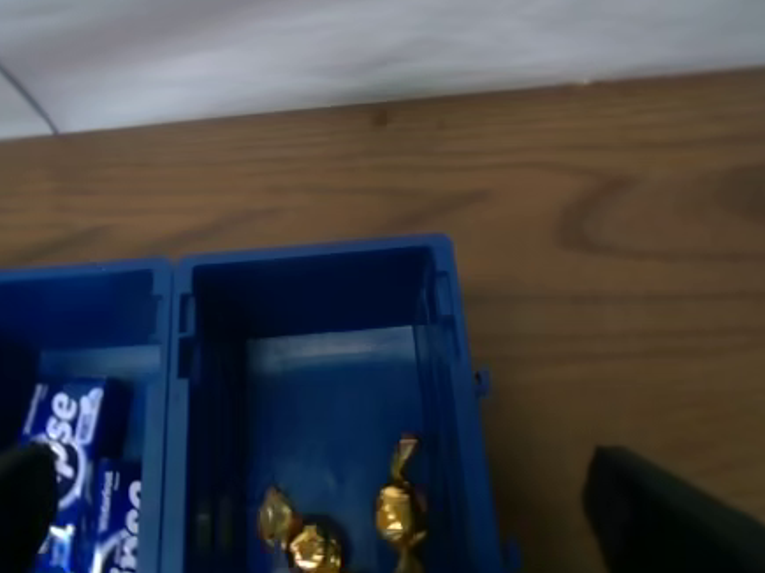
shift to point the gripper at the gold foil-wrapped candy at (x=398, y=517): Right: 2.7 cm, down: 12.2 cm.
the blue mint pack at (x=78, y=406) sideways correction: Left: 10.6 cm.
the gold foil-wrapped candy at (x=398, y=517) along-axis distance ahead of gripper: 8.3 cm.
the blue mint pack at (x=78, y=406) along-axis distance ahead of gripper: 10.9 cm.
